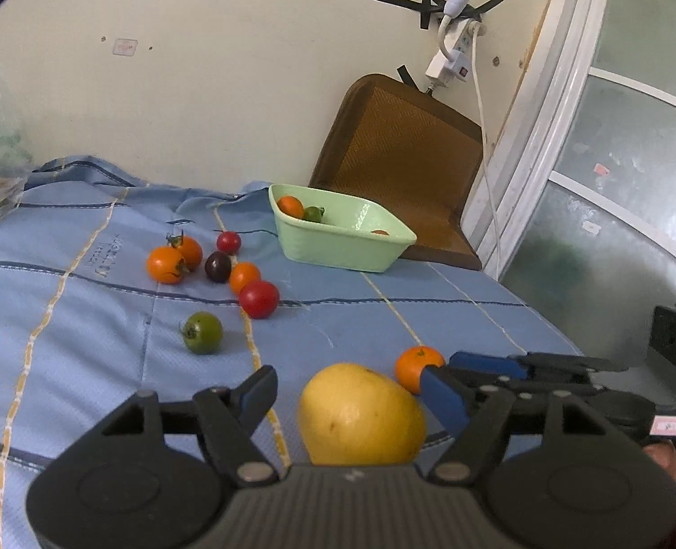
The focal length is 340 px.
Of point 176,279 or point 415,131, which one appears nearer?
point 176,279

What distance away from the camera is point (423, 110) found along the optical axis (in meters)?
0.53

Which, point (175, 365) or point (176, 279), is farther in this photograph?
point (176, 279)

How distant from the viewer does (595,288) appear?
49.8 cm

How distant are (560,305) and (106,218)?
0.77 meters

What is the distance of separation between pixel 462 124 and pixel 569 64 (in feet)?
1.12

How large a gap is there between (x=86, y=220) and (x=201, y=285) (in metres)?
0.18

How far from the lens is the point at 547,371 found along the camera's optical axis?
8.02 inches

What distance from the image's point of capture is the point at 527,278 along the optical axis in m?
0.63

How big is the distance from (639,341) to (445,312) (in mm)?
427

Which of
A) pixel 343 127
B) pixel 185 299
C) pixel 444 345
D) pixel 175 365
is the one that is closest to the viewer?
pixel 175 365

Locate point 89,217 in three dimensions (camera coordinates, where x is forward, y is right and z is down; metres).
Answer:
(0.301, -0.284, -0.069)

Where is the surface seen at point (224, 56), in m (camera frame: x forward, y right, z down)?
(0.378, -0.163, -0.308)

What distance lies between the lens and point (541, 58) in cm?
54.5

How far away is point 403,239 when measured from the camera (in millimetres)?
377

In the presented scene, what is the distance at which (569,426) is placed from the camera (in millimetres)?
72

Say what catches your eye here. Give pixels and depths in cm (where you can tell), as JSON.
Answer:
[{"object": "white cable", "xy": [483, 134]}, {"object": "blue cloth", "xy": [99, 336], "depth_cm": 17.4}, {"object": "pale green basket", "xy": [345, 237], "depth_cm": 36.0}, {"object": "large yellow fruit", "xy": [361, 417], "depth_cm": 11.9}]

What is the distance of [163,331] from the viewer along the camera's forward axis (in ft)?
0.67
